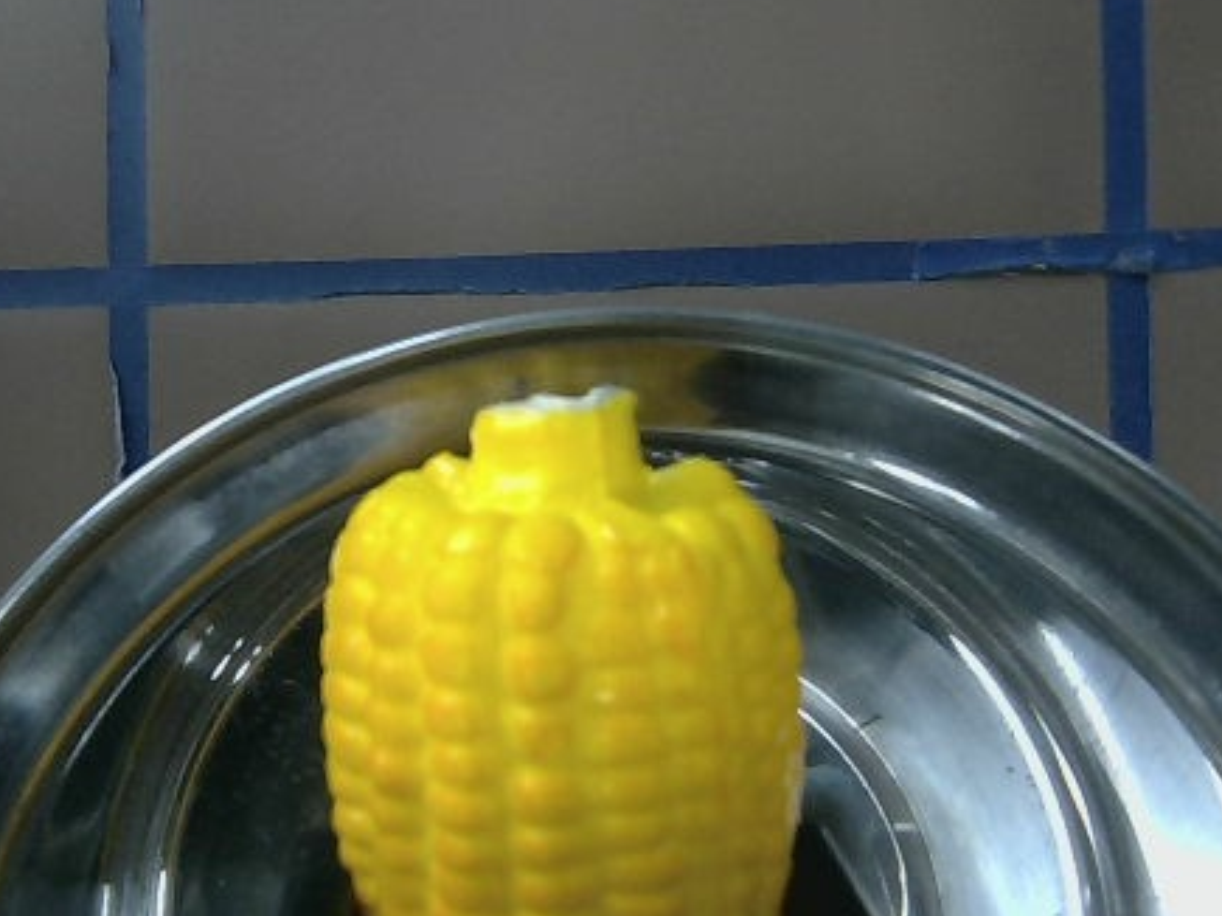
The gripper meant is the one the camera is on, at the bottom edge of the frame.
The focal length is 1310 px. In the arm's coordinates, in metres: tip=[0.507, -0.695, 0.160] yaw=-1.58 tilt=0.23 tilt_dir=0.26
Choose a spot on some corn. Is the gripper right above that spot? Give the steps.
Corn: pixel (560, 650)
Where the gripper would land: (560, 901)
Gap right in the image ≈ 0.001 m
Gap up in the image ≈ 0.032 m
Image right, in the arm's axes = (cos(yaw), sin(yaw)) = (cos(-1.58), sin(-1.58)) = (-0.009, -1.000)
Image up, in the arm's axes = (-sin(yaw), cos(yaw)) = (1.000, -0.009)
Move = gap right × image right + gap up × image up = 0.001 × (-0.009, -1.000) + 0.032 × (1.000, -0.009) = (0.032, -0.001) m
New position = tip + move = (0.507, -0.695) + (0.032, -0.001) = (0.539, -0.696) m
Length of the move = √(0.032² + (-0.001)²) = 0.032 m
Lined up (within 0.02 m)? 0.032 ≥ 0.02, so no
